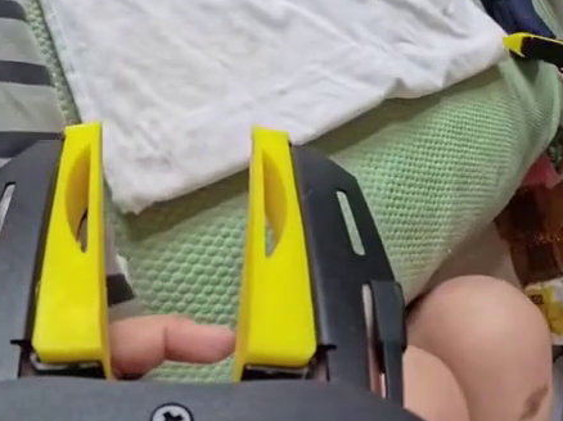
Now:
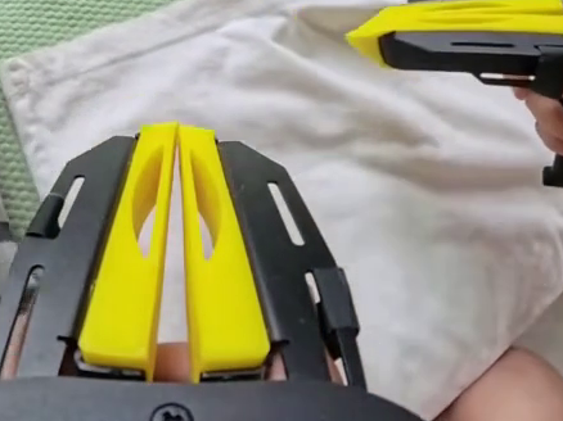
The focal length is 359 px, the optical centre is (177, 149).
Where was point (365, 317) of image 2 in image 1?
hidden
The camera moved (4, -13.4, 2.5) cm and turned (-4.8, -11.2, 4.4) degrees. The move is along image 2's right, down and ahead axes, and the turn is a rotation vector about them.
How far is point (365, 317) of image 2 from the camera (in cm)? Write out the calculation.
Match in image 1: hidden, so can't triangulate
Depth ≈ 22.2 cm
